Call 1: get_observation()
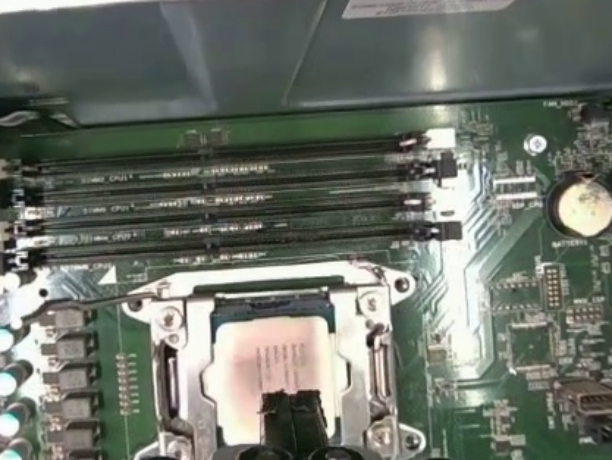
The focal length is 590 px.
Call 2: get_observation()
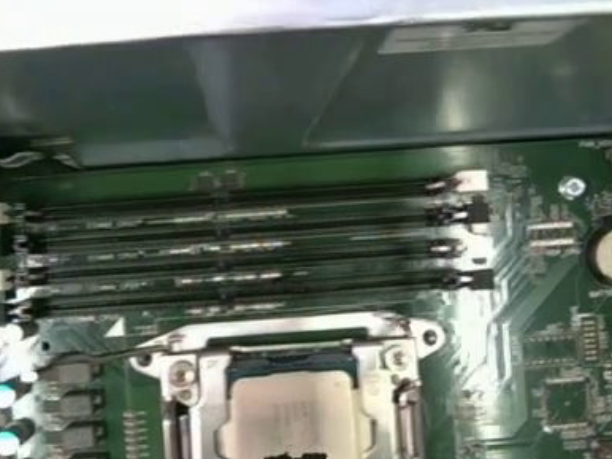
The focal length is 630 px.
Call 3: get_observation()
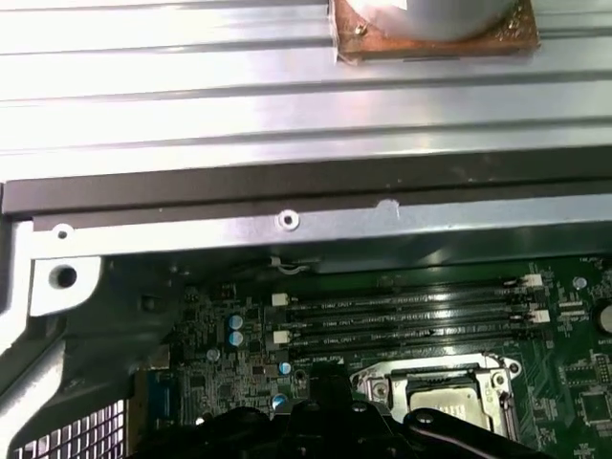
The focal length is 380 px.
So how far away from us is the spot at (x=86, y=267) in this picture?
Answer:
83 millimeters
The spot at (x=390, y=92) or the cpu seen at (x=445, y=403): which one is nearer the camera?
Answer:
The cpu seen at (x=445, y=403)
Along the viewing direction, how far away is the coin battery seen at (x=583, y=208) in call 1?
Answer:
212 millimeters
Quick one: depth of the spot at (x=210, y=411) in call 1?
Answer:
200 millimeters
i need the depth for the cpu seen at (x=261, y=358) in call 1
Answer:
200 millimeters
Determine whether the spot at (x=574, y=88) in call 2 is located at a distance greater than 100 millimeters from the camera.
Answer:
Yes
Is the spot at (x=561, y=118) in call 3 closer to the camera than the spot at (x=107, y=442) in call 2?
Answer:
No
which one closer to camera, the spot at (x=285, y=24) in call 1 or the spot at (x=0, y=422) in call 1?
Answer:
The spot at (x=285, y=24) in call 1
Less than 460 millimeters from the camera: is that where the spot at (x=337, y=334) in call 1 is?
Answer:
Yes
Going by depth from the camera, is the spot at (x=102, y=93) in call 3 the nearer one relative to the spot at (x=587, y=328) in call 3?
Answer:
No
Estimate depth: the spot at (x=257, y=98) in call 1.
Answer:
178 millimeters
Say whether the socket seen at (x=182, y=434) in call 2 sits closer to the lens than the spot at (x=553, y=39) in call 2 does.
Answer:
No
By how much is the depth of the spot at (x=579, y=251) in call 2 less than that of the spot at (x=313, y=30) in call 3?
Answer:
76 millimeters
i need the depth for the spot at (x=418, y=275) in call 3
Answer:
233 millimeters
